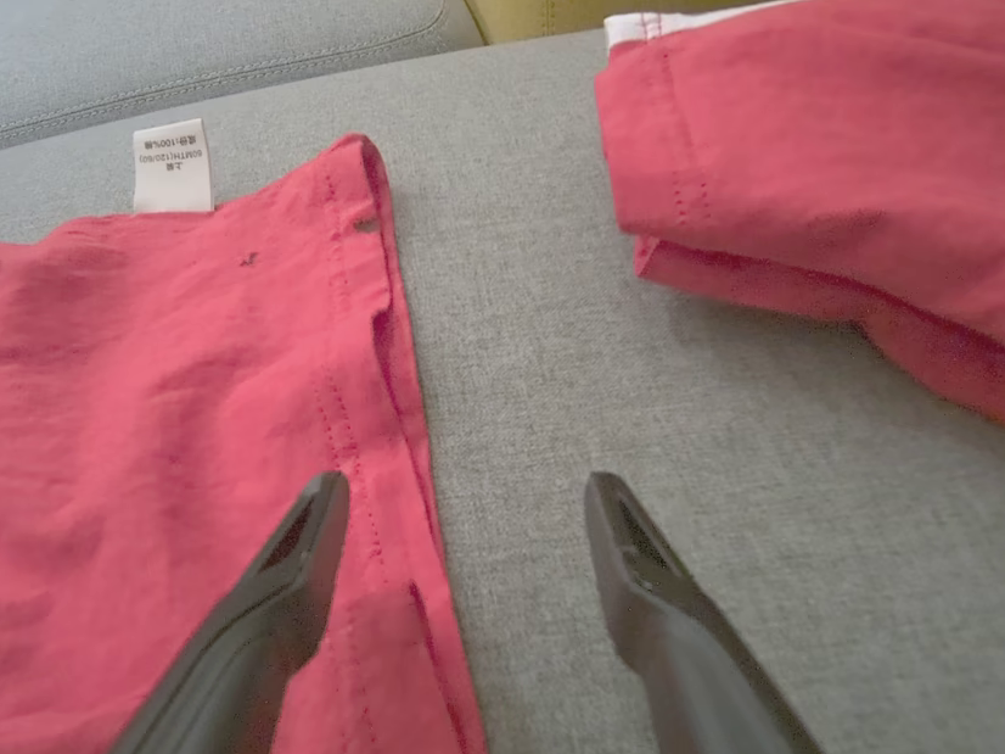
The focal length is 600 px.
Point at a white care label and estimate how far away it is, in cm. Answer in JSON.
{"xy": [172, 167], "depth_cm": 20.3}
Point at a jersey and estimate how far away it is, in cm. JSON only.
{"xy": [44, 417], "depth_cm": 14.9}
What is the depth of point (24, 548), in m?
0.13
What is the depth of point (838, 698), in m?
0.10
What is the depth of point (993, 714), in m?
0.10
